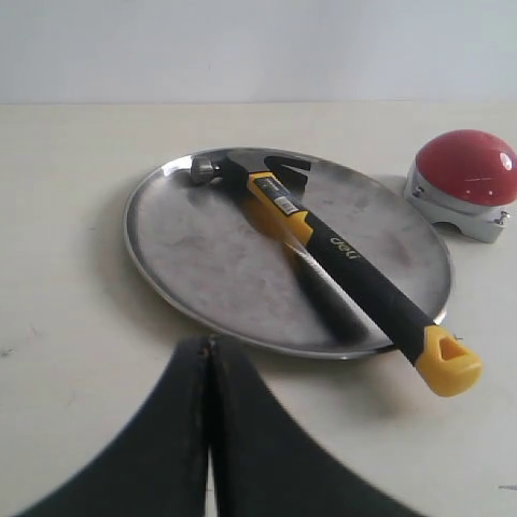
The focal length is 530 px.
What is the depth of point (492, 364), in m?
0.354
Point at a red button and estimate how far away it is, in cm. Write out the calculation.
Location: (470, 164)
Endpoints: (461, 199), (480, 131)
Size in pixels = √((480 - 461)² + (199 - 131)²) = 71 px
Physical size ≈ 6.5 cm
Distance = focal length × physical size / size in pixels = 530 × 6.5 / 71 = 48.5 cm
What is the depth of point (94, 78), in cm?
58.3
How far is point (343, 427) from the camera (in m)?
0.303
